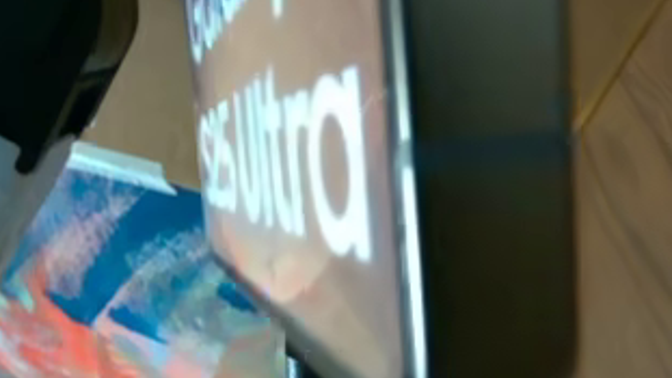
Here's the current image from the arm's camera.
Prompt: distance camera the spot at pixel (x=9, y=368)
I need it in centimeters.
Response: 99.6 centimeters.

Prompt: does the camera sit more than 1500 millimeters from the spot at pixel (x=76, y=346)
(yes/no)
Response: No.

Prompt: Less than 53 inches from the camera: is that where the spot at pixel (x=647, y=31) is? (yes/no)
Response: Yes.

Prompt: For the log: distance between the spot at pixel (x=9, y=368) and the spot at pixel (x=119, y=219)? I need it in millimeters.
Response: 358 millimeters.

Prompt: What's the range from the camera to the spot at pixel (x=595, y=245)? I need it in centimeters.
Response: 61.8 centimeters.

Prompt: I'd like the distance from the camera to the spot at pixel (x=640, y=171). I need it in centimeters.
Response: 58.4 centimeters.

